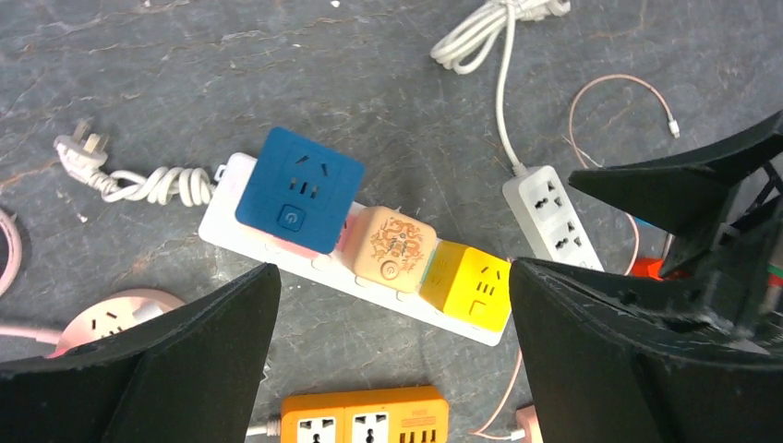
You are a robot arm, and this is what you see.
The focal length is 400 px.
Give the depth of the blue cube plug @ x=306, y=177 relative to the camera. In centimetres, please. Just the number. 22.9
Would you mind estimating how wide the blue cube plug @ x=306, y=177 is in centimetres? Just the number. 5.8
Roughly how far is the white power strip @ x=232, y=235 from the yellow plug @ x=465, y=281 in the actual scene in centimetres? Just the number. 19.5
